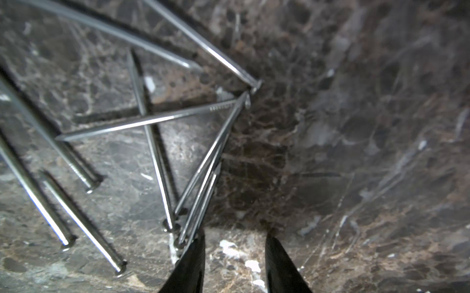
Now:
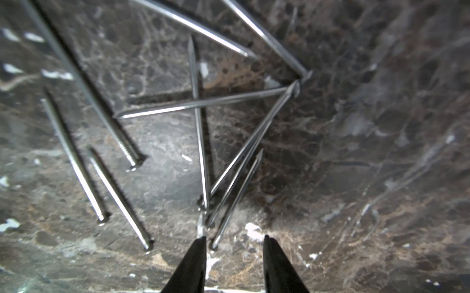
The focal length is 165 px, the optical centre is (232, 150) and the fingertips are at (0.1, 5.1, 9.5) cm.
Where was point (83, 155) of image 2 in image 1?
[37, 179]
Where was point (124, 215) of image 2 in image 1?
[90, 238]
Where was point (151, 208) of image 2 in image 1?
[118, 230]
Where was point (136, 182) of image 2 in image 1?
[98, 203]
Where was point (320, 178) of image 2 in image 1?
[291, 191]
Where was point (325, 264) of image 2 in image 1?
[309, 278]
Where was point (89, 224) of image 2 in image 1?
[56, 249]
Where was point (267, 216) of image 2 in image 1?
[241, 232]
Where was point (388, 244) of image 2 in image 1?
[372, 255]
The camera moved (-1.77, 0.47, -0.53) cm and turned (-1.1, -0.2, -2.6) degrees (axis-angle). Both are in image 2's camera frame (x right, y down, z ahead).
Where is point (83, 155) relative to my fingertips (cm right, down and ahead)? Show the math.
Same point in image 1: (37, 179)
Lens distortion: small
Corrected for the turn = (37, 179) rotated by (1.1, 0.2, 2.6) degrees = (38, 167)
Parallax in x = 38 - 83 = -45 px
Pixels from centre = 38 - 232 = -194 px
Depth = (focal length × move right - pixels from centre × move ahead) / parallax = (165 × (-1.77) - (-194) × (-0.53)) / (-45) = (-292.05 - 102.82) / (-45) = -394.87 / (-45) = 8.8 cm
Right of the camera = (x - centre x) × depth / focal length = (83 - 232) × 8.8 / 165 = -7.9 cm
Down from the camera = (y - centre y) × depth / focal length = (155 - 150) × 8.8 / 165 = 0.3 cm
From the fingertips = (right, down, depth) - fingertips = (-7.9, 0.3, 8.8) - (0.1, 5.1, 9.5) = (-8.0, -4.8, -0.7) cm
Is that point where the fingertips would close? no
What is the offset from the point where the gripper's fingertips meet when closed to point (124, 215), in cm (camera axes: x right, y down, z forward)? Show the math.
Same point in image 1: (90, 238)
Lens distortion: small
Corrected for the turn = (90, 238) rotated by (1.1, 0.2, 2.6) degrees = (89, 227)
Parallax in x = 89 - 124 = -35 px
Pixels from centre = 89 - 232 = -143 px
Depth = (focal length × move right - pixels from centre × move ahead) / parallax = (165 × (-1.77) - (-143) × (-0.53)) / (-35) = (-292.05 - 75.79) / (-35) = -367.84 / (-35) = 10.5 cm
Right of the camera ≈ -6.9 cm
Down from the camera ≈ 3.9 cm
From the fingertips = (right, down, depth) - fingertips = (-6.9, 3.9, 10.5) - (0.1, 5.1, 9.5) = (-7.0, -1.2, 1.0) cm
Is that point where the fingertips would close? no
